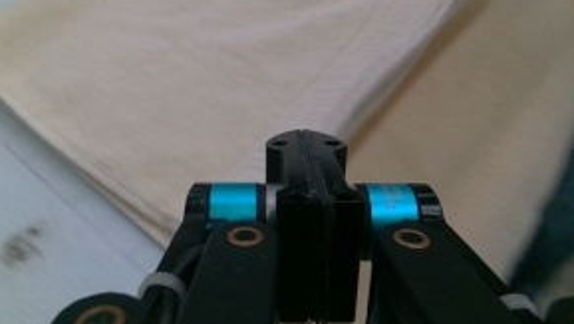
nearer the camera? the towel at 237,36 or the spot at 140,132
spot at 140,132
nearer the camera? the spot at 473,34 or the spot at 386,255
spot at 386,255
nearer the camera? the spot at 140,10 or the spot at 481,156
spot at 481,156
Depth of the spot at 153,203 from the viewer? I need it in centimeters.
22.0
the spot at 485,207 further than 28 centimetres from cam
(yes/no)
No.
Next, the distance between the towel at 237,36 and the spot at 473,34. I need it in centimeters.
16.9
